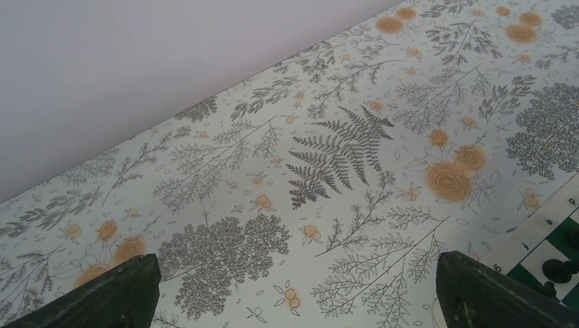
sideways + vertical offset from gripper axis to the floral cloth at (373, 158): Right 3.4 inches, down 2.4 inches.
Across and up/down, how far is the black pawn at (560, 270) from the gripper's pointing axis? Right 8.8 inches, down 4.5 inches.
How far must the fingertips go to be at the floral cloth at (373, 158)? Approximately 9.9 inches.
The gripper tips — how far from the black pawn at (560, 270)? About 11.0 inches.
